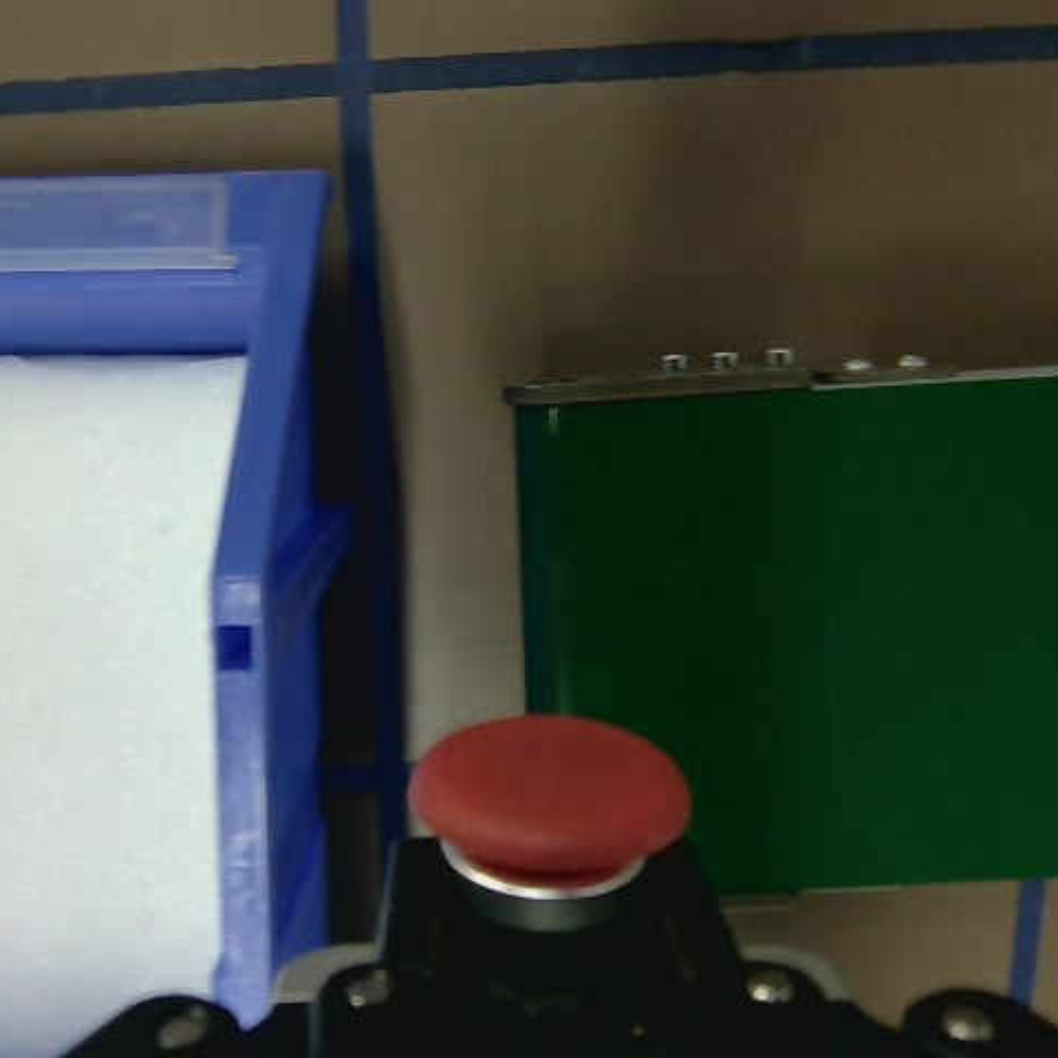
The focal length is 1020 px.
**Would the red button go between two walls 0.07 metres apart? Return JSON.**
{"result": true}

